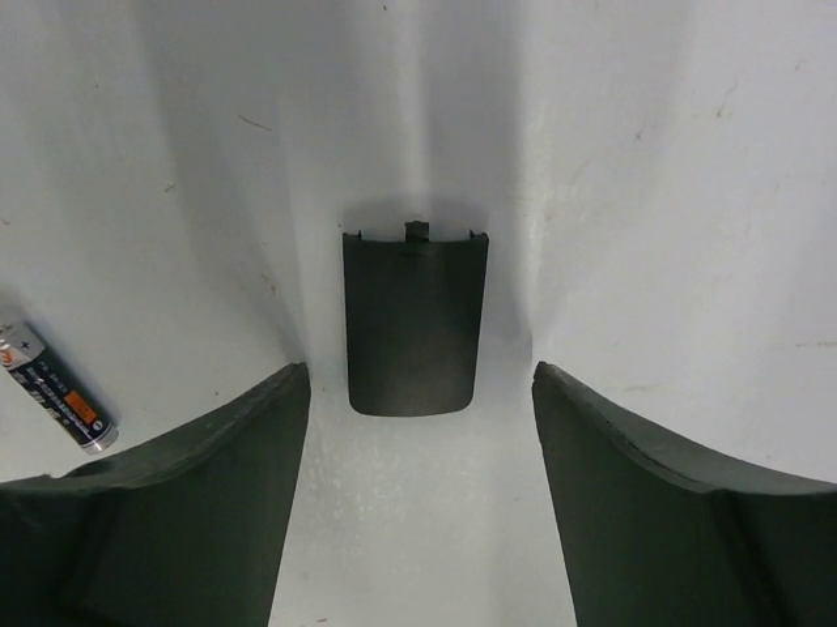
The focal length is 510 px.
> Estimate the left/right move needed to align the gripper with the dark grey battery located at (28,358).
10.3 centimetres left
